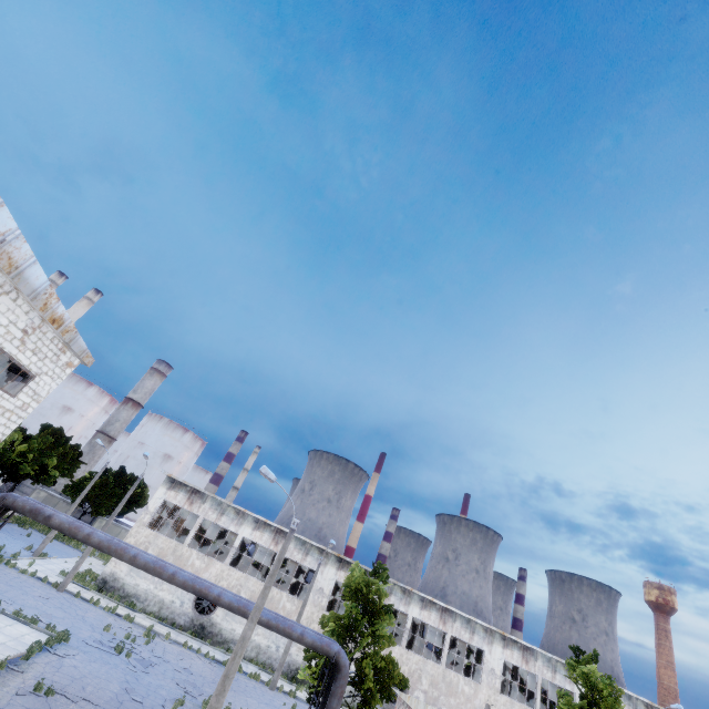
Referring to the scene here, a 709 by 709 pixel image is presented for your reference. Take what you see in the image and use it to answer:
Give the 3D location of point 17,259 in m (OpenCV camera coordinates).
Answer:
(-10.39, -2.92, 10.91)

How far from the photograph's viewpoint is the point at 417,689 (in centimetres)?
3145

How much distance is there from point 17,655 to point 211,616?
17.8 metres

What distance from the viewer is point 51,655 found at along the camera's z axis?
16.8m

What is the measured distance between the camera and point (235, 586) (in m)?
31.7

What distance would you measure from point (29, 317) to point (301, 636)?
55.5ft

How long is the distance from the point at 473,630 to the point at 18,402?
41.0 m

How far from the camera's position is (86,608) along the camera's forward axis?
24.7m

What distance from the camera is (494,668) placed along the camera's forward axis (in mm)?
33656

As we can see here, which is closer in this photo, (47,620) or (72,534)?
(72,534)

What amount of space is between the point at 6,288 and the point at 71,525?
1059cm

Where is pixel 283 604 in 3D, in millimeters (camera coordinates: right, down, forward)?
(-6437, 22506, 31938)

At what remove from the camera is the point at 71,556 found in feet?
121

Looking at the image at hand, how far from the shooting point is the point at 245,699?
2203 cm

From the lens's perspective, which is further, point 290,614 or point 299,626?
point 290,614

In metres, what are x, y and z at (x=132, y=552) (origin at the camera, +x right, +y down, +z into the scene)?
(-9.82, 8.75, 15.68)

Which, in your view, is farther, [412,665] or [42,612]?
[412,665]

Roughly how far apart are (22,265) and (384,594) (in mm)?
22101

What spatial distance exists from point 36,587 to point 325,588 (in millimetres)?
21893

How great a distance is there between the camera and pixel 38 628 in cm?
1852

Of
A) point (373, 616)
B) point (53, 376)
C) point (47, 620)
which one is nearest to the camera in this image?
point (53, 376)

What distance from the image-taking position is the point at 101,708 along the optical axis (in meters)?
14.6

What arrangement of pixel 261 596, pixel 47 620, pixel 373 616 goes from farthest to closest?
pixel 47 620 > pixel 373 616 > pixel 261 596
